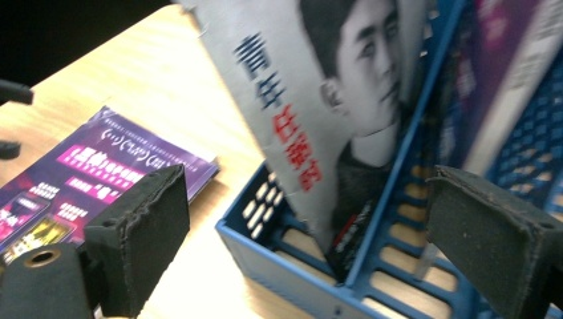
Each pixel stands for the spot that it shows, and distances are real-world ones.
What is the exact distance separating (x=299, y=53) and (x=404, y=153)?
102 millimetres

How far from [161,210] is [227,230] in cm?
10.2

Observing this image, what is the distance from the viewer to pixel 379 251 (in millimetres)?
241

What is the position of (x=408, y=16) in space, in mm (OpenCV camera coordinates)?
(100, -111, 223)

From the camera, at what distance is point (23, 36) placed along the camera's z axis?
1211 millimetres

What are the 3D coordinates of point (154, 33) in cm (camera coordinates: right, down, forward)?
(-23.5, -23.5, 53.6)

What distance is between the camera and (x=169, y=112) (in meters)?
0.39

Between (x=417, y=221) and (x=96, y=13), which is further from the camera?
(x=96, y=13)

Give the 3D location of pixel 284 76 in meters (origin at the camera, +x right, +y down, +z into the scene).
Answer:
(0.002, -0.043, 0.150)

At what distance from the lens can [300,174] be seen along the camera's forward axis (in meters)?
0.17

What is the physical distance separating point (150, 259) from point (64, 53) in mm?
1732

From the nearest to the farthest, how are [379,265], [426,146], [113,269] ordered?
1. [113,269]
2. [379,265]
3. [426,146]

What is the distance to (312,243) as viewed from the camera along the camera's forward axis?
0.25 meters

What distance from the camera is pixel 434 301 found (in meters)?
0.22

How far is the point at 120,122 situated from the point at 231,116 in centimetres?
13.2

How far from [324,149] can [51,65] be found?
166.0 centimetres

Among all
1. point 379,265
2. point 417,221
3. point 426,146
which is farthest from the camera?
point 426,146

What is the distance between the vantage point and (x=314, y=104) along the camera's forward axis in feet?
0.55

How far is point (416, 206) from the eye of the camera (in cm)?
26.5

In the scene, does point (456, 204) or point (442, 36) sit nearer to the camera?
point (456, 204)

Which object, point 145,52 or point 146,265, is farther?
point 145,52

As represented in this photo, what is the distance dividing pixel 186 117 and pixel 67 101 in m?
0.20

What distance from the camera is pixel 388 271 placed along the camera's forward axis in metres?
0.23
